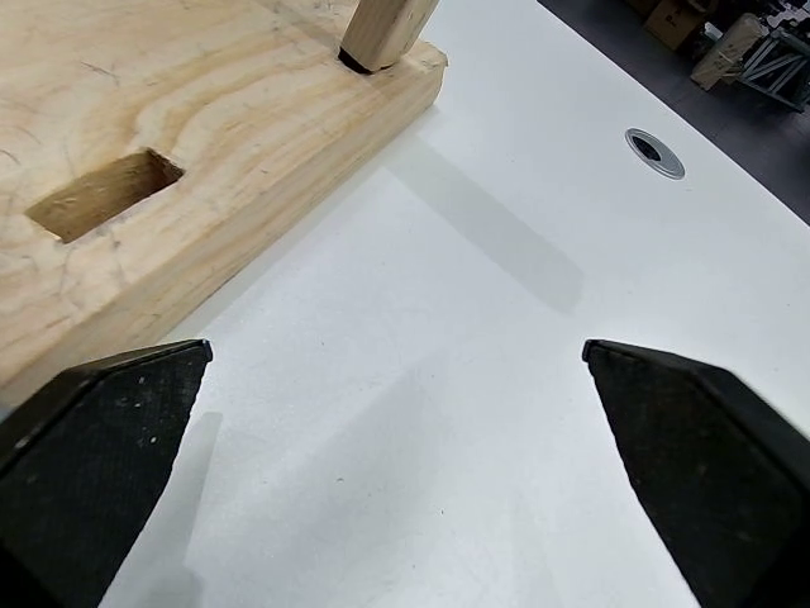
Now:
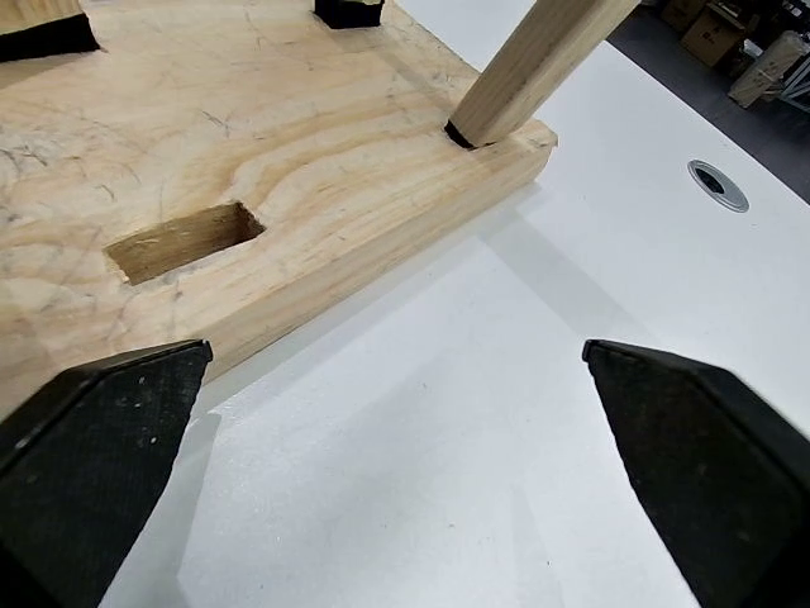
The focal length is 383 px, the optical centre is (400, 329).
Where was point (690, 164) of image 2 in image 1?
[627, 132]
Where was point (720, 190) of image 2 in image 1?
[657, 157]
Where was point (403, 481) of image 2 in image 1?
[293, 443]
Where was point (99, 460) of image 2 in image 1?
on the gripper
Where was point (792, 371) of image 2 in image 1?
[718, 329]
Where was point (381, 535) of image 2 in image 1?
[264, 497]
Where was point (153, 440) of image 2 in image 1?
on the gripper
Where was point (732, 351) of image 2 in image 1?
[656, 310]
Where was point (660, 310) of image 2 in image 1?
[584, 272]
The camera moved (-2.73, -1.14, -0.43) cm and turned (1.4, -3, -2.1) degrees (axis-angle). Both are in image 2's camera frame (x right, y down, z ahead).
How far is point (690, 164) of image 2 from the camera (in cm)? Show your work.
Match in image 1: (627, 132)
Lens distortion: small
With the camera's turn undone = (627, 132) rotated by (-1.4, 3, 2.1) degrees = (659, 146)
Parallax in x = 659 − 690 = -31 px
Pixels from centre = 659 − 400 = 259 px
Depth = (focal length × move right − pixels from centre × move ahead) ÷ parallax = (383 × (-2.73) − 259 × (-0.43)) ÷ (-31) = (-1045.59 − (-111.37)) ÷ (-31) = -934.22 ÷ (-31) = 30.1 cm
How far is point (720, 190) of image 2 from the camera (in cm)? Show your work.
Match in image 1: (657, 157)
Lens distortion: small
With the camera's turn undone = (657, 157) rotated by (-1.4, 3, 2.1) degrees = (690, 172)
Parallax in x = 690 − 720 = -30 px
Pixels from centre = 690 − 400 = 290 px
Depth = (focal length × move right − pixels from centre × move ahead) ÷ parallax = (383 × (-2.73) − 290 × (-0.43)) ÷ (-30) = (-1045.59 − (-124.7)) ÷ (-30) = -920.89 ÷ (-30) = 30.7 cm
